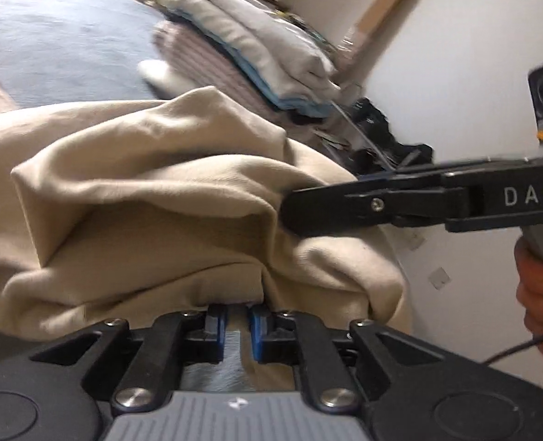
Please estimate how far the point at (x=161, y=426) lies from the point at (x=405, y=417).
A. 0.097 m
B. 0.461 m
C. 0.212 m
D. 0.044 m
D

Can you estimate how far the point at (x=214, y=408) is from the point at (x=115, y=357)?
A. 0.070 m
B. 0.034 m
B

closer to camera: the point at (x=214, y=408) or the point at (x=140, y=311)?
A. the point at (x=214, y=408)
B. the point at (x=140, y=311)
A

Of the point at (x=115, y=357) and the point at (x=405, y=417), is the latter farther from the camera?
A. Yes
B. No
B

